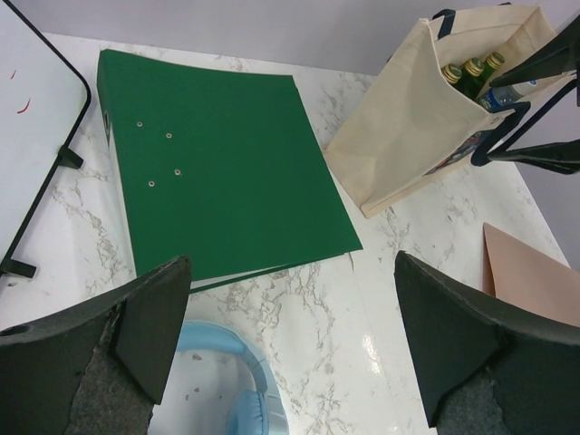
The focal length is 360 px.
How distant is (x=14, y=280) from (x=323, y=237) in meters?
0.350

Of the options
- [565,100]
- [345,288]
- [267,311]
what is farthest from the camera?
[565,100]

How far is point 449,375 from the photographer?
96 mm

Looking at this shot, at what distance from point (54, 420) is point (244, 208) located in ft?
1.215

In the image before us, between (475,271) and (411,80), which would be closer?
(411,80)

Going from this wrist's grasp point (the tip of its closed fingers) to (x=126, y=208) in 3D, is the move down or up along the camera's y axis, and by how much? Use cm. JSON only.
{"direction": "up", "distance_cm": 2.9}

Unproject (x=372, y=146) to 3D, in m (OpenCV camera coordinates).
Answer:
(0.112, -0.105, 0.516)

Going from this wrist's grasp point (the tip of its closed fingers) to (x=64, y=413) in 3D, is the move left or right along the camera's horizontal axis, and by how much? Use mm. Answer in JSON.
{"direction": "left", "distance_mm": 45}

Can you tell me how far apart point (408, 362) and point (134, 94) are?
1.670ft

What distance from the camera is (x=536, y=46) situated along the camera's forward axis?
567 mm

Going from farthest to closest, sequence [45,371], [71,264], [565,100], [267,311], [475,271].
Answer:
[565,100], [475,271], [267,311], [71,264], [45,371]

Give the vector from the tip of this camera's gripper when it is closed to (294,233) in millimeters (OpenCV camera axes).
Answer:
(2, 0, 304)

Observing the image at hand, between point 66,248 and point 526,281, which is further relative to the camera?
point 526,281

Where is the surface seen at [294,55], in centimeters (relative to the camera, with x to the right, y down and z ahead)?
(0.0, -30.6, 66.3)

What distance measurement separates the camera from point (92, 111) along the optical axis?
1.592 ft

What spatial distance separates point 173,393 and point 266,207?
0.769ft

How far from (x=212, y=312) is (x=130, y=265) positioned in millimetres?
112

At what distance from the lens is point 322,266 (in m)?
0.512

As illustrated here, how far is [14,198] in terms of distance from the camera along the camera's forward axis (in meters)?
0.367

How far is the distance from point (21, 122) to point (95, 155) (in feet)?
0.304

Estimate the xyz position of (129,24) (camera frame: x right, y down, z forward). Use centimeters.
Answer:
(-25.1, -29.4, 53.1)

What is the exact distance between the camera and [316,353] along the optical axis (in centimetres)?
45.5

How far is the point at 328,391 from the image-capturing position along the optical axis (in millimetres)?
439

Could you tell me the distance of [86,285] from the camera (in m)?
0.392

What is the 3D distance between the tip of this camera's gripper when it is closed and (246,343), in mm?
273

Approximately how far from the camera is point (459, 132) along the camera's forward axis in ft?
1.329

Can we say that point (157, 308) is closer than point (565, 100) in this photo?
Yes
